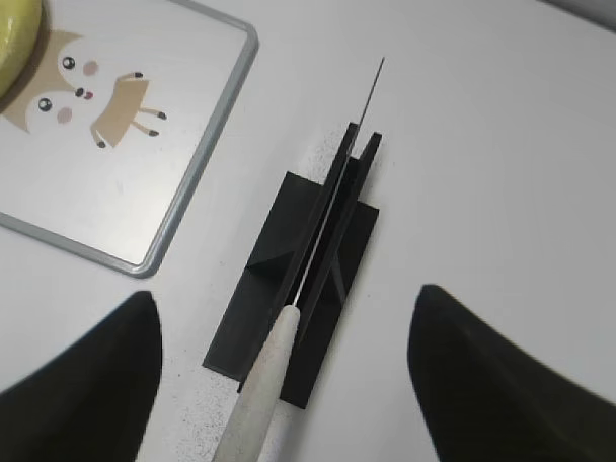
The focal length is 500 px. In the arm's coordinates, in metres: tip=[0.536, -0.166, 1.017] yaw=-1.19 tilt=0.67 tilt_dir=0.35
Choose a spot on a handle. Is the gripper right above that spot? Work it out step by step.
Handle: pixel (234, 461)
Spot straight below the gripper: (279, 337)
Offset right in the image ≈ -0.019 m
Offset up in the image ≈ -0.050 m
Image right, in the arm's axes = (cos(yaw), sin(yaw)) = (cos(-1.19), sin(-1.19)) = (0.372, -0.928)
Image up, in the arm's axes = (-sin(yaw), cos(yaw)) = (0.928, 0.372)
Move = offset right · image right + offset up · image up = -0.019 · (0.372, -0.928) + (-0.050) · (0.928, 0.372) = (-0.053, -0.001) m
Goal = tip + move = (0.536, -0.166) + (-0.053, -0.001) = (0.483, -0.167) m
Length of the move = √((-0.053)² + (-0.001)²) = 0.053 m
Lined up (within 0.02 m)? 0.053 ≥ 0.02, so no
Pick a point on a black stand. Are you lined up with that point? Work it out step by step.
Black stand: pixel (267, 286)
Spot straight below the gripper: (279, 337)
Offset right in the image ≈ -0.005 m
Offset up in the image ≈ 0.039 m
Image right, in the arm's axes = (cos(yaw), sin(yaw)) = (cos(-1.19), sin(-1.19)) = (0.372, -0.928)
Image up, in the arm's axes = (-sin(yaw), cos(yaw)) = (0.928, 0.372)
Move = offset right · image right + offset up · image up = -0.005 · (0.372, -0.928) + 0.039 · (0.928, 0.372) = (0.034, 0.019) m
Goal = tip + move = (0.536, -0.166) + (0.034, 0.019) = (0.570, -0.147) m
Length of the move = √(0.034² + 0.019²) = 0.039 m
Lined up (within 0.02 m)? 0.039 ≥ 0.02, so no
